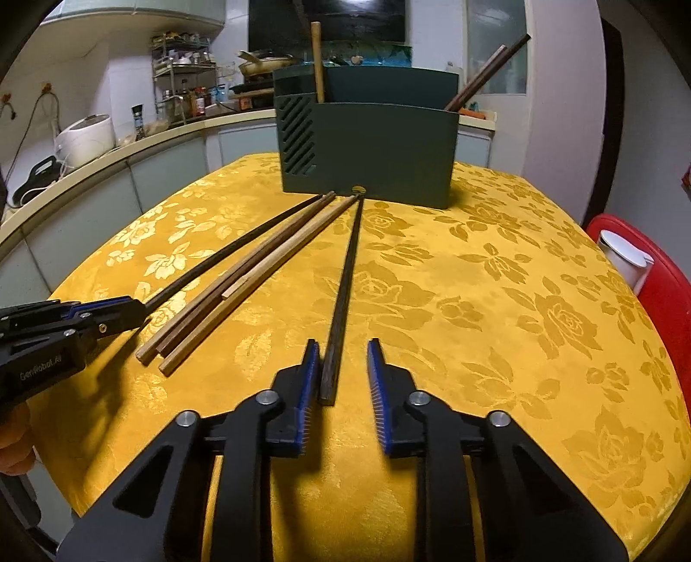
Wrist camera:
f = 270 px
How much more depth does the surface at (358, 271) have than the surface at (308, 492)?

110 millimetres more distance.

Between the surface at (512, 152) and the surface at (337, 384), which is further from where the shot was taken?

Looks like the surface at (512, 152).

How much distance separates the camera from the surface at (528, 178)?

614 millimetres from the camera.

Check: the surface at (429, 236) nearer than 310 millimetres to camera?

yes

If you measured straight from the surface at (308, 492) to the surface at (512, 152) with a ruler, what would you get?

941 millimetres

